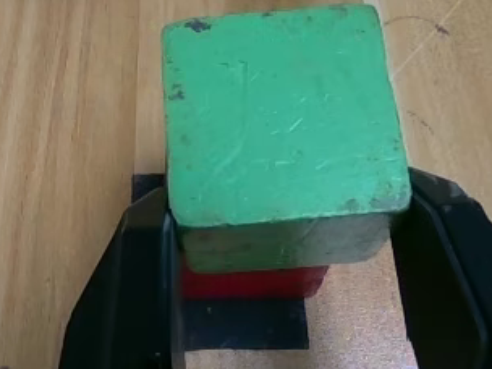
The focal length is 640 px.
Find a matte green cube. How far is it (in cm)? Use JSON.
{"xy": [287, 164], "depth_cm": 11.4}
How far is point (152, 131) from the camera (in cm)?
21.2
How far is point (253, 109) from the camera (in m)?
0.118
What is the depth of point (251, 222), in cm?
11.2
